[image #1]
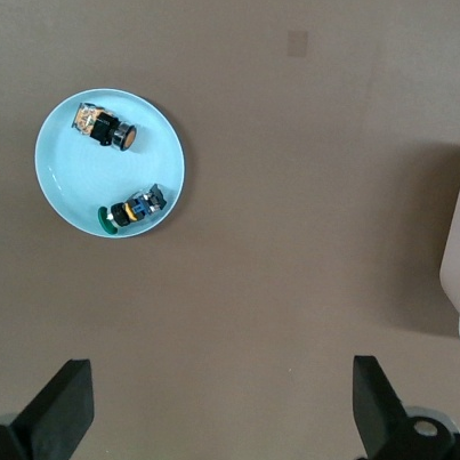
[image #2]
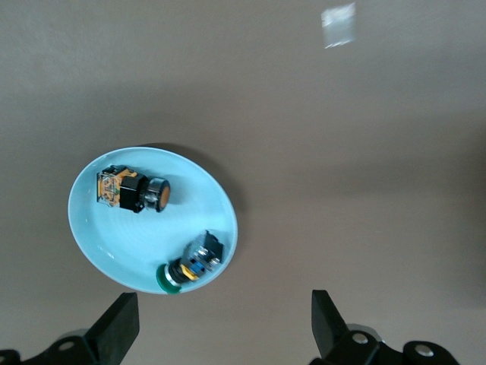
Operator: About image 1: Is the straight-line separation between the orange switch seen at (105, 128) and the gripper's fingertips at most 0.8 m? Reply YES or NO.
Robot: YES
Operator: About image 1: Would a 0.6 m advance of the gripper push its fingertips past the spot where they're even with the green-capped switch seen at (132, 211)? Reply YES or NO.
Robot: YES
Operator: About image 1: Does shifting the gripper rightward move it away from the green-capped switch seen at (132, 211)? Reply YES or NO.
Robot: YES
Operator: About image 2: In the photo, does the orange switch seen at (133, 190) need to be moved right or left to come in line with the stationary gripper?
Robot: right
